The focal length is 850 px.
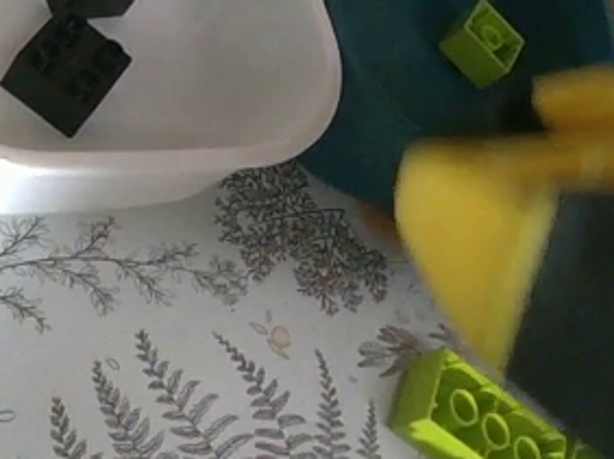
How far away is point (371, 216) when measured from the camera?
0.367 meters

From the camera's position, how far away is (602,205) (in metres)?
0.135

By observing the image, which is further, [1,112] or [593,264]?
[1,112]

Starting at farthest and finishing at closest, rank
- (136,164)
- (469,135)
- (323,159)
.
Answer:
(323,159), (136,164), (469,135)

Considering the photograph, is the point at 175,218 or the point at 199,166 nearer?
the point at 199,166

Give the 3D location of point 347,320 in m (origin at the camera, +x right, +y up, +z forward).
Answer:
(0.014, -0.034, 0.337)

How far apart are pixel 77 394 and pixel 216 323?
59 mm

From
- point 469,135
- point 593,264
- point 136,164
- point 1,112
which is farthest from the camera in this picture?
point 1,112

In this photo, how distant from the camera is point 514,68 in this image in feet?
1.474

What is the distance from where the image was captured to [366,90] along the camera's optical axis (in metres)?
0.293

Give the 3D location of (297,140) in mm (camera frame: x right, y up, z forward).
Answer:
(-3, 28, 264)

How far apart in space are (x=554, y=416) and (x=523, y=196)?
0.122 ft

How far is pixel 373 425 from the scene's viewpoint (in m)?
0.326

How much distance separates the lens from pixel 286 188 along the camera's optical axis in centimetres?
34.4

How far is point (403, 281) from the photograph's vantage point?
363 mm

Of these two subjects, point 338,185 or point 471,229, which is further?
point 338,185

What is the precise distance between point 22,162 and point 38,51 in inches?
3.02

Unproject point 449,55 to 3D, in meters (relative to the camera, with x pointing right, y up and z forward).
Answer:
(0.070, 0.087, 0.427)

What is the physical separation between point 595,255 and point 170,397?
175 mm

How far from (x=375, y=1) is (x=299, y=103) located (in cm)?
15.7

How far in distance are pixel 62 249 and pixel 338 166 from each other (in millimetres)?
115

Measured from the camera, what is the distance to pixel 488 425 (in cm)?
33.7

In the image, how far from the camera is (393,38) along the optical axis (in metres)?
0.418
